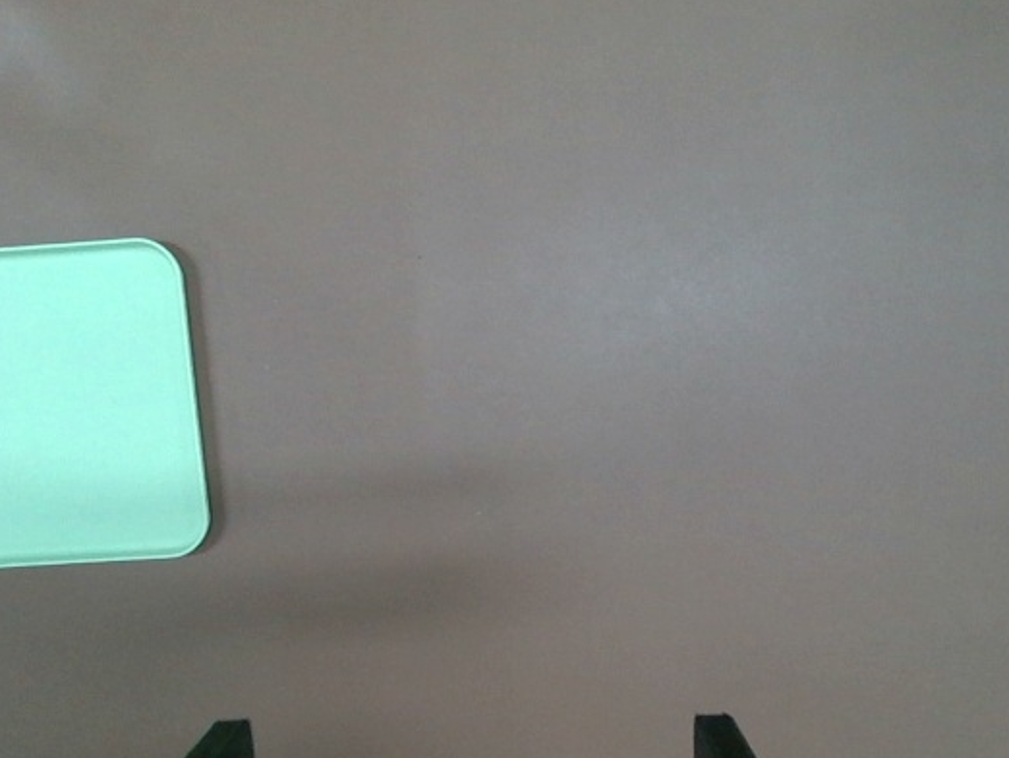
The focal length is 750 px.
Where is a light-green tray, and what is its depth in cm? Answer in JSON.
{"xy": [53, 437], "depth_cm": 62.9}
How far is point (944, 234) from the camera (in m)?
0.60
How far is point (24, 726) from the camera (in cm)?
67.0
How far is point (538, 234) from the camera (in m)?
0.61
